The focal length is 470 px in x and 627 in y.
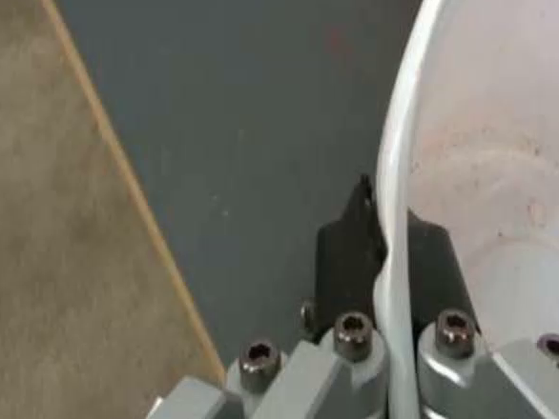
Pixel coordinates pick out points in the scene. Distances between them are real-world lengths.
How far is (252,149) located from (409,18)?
0.121 meters

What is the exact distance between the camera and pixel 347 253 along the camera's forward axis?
117 mm

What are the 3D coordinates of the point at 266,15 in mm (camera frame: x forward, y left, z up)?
(283, 7, 88)

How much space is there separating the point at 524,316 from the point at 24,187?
3.656 ft

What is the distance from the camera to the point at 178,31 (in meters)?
0.279

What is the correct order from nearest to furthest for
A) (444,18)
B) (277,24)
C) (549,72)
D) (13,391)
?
(444,18)
(549,72)
(277,24)
(13,391)

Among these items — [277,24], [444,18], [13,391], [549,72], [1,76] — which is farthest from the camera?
[1,76]

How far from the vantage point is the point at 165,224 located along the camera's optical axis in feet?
0.760

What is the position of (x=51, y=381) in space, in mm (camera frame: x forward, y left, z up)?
(929, 429, -246)

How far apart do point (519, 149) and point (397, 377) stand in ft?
0.461

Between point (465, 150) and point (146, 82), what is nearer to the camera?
point (465, 150)

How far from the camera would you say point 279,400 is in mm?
75

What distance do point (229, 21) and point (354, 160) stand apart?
0.101 m

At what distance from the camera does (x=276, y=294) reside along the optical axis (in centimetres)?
22.1

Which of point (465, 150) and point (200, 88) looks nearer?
point (465, 150)

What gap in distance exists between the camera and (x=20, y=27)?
1.235m

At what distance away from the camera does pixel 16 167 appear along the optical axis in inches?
43.25

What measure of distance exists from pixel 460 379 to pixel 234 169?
0.176 m

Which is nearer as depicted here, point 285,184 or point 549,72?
point 549,72

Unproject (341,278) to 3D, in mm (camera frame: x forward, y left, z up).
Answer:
(110, -15, -12)

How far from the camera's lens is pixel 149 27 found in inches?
11.01

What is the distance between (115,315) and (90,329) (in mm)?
51

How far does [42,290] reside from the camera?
39.14 inches
